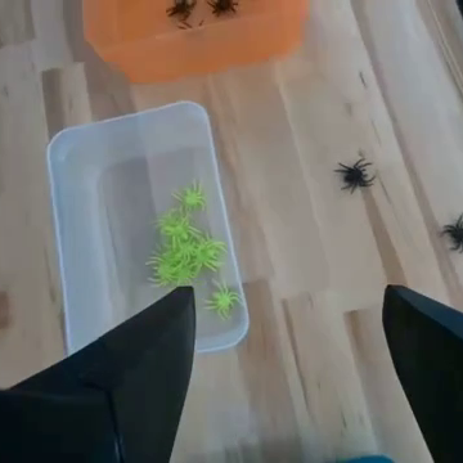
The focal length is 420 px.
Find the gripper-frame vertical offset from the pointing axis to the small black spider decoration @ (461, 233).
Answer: Down: 0.068 m
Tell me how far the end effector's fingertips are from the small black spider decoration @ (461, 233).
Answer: 0.289 m
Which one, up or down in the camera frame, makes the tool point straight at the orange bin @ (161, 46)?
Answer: Up
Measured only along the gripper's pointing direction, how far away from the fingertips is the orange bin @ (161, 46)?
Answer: 0.283 m
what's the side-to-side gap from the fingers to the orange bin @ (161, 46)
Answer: Left: 0.091 m
